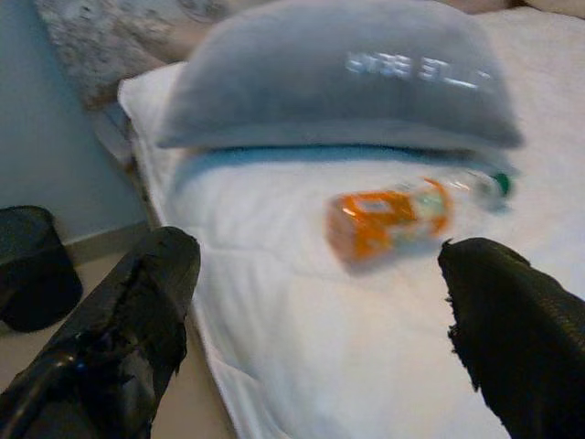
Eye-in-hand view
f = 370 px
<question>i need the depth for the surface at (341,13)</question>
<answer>39.3 centimeters</answer>
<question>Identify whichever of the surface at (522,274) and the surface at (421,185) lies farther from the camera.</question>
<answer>the surface at (421,185)</answer>
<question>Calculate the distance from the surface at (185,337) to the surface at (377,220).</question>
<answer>21.6 centimeters</answer>
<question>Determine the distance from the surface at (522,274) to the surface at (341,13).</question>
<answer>39.3 centimeters</answer>
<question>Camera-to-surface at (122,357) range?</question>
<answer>6.1 centimeters</answer>
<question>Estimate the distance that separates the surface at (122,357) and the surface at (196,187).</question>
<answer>38.5 centimeters</answer>
